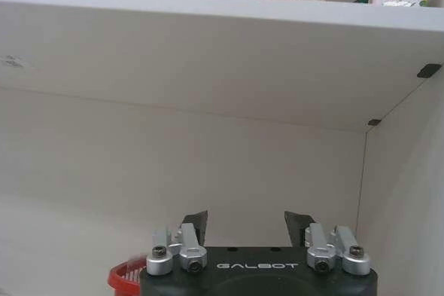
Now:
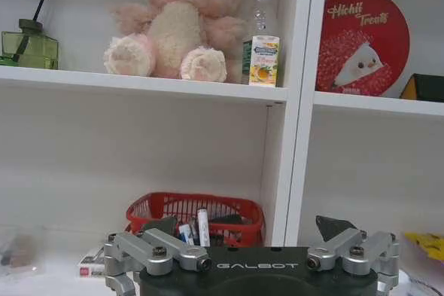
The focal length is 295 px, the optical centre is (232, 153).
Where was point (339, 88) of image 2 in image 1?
out of view
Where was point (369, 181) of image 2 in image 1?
out of view
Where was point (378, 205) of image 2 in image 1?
out of view
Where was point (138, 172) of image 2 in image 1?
[154, 216]
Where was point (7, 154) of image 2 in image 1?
out of view
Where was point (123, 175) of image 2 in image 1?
[131, 218]
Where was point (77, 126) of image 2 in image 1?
[86, 143]
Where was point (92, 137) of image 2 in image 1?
[102, 159]
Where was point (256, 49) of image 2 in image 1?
out of view
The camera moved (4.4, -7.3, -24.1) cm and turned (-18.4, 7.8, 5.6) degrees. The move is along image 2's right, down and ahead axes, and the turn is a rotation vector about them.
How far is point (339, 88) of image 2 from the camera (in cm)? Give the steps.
Same point in image 1: out of view, so can't triangulate
Depth by eye ≈ 55.8 cm
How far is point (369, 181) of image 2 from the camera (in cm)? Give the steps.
Same point in image 1: out of view, so can't triangulate
Depth by eye ≈ 65.8 cm
